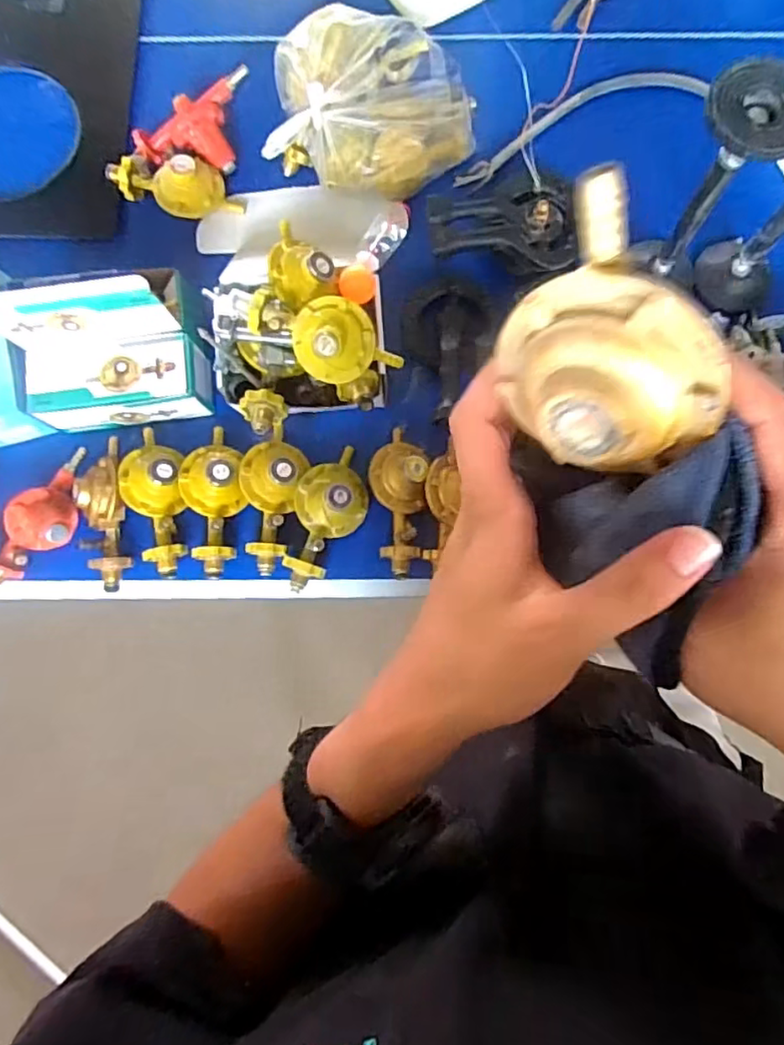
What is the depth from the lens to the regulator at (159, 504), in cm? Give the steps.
Opposite edges: (152, 429), (157, 574)
Actual span parallel to the image plane ≈ 16.4 cm
Span in pixels = √((157 − 152)² + (574 − 429)²) = 145 px
Focal length ≈ 620 px
Distance = focal length × actual span / span in pixels = 620 × 16.4 / 145 = 70.1 cm
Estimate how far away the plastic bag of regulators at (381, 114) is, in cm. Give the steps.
Opposite edges: (263, 145), (474, 145)
Actual span parallel to the image plane ≈ 26.0 cm
Span in pixels = 474 − 263 = 211 px
Distance = focal length × actual span / span in pixels = 620 × 26.0 / 211 = 76.4 cm
